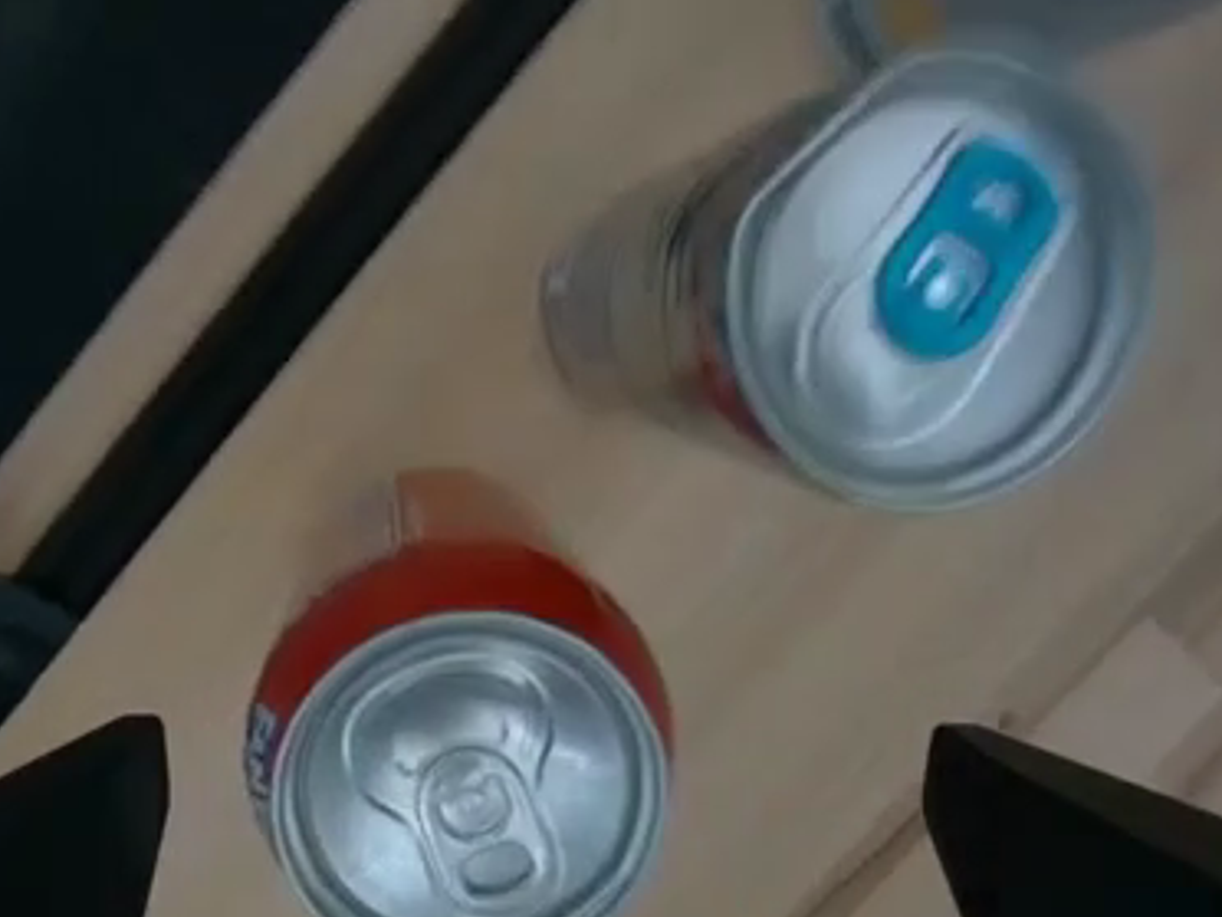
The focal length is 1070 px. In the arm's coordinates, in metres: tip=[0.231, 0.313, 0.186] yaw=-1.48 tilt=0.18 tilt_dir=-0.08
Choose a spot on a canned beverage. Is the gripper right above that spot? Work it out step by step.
Canned beverage: pixel (461, 705)
Going straight down, the gripper lands at: (549, 694)
Error right in the image ≈ -0.011 m
Error up in the image ≈ -0.001 m
Image right, in the arm's axes = (cos(yaw), sin(yaw)) = (cos(-1.48), sin(-1.48)) = (0.091, -0.996)
Image up, in the arm's axes = (-sin(yaw), cos(yaw)) = (0.996, 0.091)
Move = error right × image right + error up × image up = -0.011 × (0.091, -0.996) + (-0.001) × (0.996, 0.091) = (-0.002, 0.011) m
Target = tip + move = (0.231, 0.313) + (-0.002, 0.011) = (0.229, 0.324) m
Distance to move = √((-0.002)² + 0.011²) = 0.011 m
Lined up (within 0.02 m)? 0.011 < 0.02, so yes
